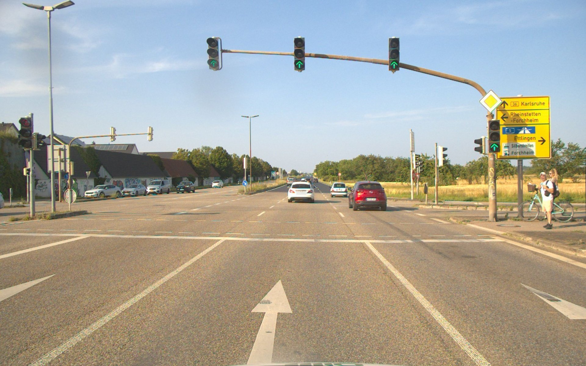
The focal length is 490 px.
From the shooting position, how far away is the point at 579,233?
44.9 ft

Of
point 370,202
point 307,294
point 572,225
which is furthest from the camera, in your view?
point 370,202

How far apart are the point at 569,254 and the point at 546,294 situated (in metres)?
4.25

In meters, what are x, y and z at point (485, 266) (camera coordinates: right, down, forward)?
(3.59, 1.57, 9.42)

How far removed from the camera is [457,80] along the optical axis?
1802 cm

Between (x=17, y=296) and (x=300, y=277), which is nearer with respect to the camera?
(x=17, y=296)

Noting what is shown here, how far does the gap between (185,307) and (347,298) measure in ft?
7.12

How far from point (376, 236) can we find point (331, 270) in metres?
5.95

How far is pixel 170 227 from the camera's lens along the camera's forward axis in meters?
16.4

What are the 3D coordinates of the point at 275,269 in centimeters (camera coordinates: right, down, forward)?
(-40, 153, 890)

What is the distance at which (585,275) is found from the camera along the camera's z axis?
850 cm

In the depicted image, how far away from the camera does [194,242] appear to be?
12.6 metres

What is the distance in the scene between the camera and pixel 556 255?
1063cm

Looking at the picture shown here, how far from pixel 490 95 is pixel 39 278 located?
613 inches

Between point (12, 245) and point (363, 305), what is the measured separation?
9.17m

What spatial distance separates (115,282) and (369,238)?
26.9 ft

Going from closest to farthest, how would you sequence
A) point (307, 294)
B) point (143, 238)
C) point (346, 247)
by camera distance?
point (307, 294) < point (346, 247) < point (143, 238)

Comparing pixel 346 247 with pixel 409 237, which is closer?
pixel 346 247

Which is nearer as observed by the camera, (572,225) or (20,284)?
(20,284)

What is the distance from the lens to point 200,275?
8.28m

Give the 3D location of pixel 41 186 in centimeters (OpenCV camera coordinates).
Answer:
(-2938, 68, 5648)

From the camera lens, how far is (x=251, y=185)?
5742cm

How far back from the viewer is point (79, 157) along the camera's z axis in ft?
225
